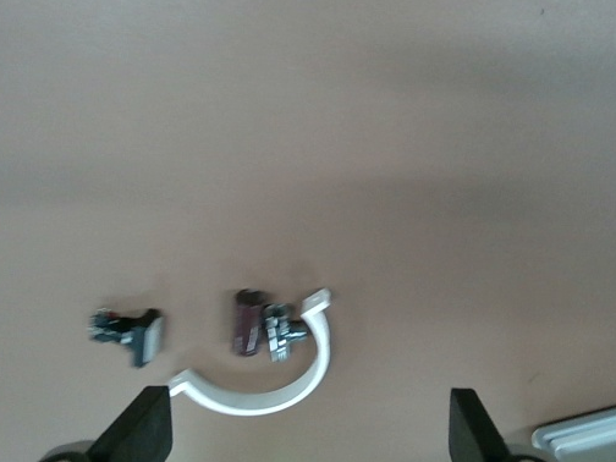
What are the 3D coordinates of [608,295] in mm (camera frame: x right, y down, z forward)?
(318, 68, 478)

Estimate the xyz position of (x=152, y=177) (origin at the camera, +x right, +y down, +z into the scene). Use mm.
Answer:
(-135, -46, 422)

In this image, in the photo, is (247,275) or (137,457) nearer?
(137,457)

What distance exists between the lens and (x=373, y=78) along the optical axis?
38.6 cm

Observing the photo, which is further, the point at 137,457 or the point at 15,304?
the point at 15,304

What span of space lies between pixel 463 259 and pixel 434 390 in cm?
16.9

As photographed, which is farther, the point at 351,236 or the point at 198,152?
the point at 351,236

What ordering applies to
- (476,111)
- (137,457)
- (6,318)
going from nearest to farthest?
(137,457) → (476,111) → (6,318)

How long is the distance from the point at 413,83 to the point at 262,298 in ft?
0.80

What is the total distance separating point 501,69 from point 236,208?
25.7 cm

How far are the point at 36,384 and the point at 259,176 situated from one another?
1.108 ft

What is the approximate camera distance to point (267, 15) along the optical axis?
1.204ft

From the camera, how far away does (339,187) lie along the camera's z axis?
426 mm

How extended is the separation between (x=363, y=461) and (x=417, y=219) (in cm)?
32.7

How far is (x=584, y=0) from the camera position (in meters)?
0.36

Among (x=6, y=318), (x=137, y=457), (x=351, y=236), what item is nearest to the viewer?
(x=137, y=457)

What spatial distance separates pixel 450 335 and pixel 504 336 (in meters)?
0.06

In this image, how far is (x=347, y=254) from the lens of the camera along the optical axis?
1.492 feet

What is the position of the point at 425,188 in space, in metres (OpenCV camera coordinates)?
(0.108, -0.039, 0.427)

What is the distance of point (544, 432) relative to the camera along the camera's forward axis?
0.54 metres

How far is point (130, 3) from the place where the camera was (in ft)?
1.20

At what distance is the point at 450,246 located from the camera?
17.78 inches

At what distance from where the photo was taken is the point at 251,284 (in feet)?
1.53
